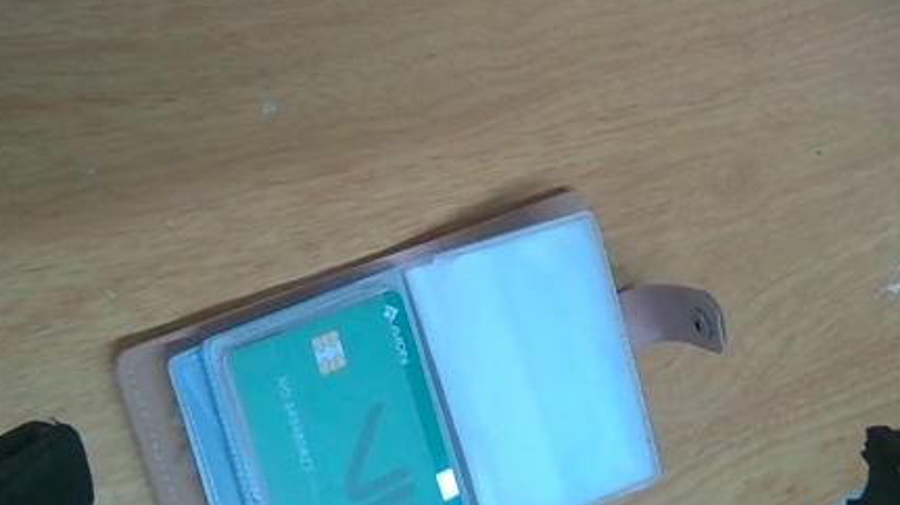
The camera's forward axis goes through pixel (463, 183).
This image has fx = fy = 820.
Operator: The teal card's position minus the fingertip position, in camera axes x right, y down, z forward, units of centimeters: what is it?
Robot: (-3.0, 5.0, 13.5)
